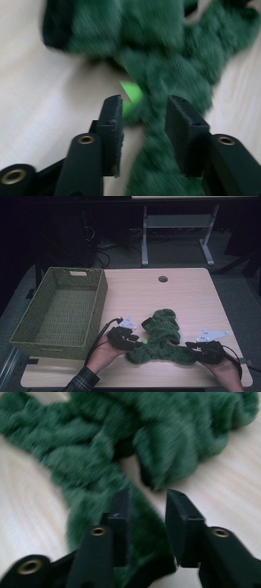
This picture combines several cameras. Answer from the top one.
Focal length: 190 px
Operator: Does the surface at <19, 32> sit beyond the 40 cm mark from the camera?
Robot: no
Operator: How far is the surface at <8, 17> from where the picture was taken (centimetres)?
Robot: 18.1
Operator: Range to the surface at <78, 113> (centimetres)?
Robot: 15.4
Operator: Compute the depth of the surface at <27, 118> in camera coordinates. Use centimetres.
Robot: 14.6
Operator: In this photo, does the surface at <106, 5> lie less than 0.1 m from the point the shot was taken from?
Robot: no
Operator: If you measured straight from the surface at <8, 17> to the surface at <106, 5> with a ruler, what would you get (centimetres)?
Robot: 11.6
